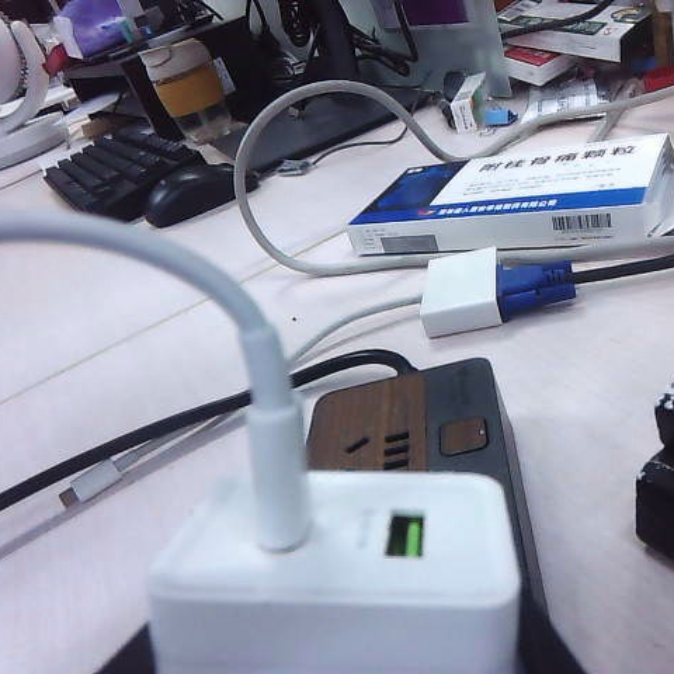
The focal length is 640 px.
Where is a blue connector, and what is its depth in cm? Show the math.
Location: (530, 287)
Opposite edges: (498, 293), (573, 287)
Span in pixels = sqrt((573 - 498)**2 + (293 - 287)**2) = 75 px
True span ~ 3.6 cm
Distance from the camera = focal length * true span / span in pixels = 640 * 3.6 / 75 = 30.7 cm
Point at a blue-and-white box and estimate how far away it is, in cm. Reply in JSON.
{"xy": [570, 195], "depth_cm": 36.1}
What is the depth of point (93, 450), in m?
0.30
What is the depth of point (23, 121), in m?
1.35
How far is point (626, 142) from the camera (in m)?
0.40
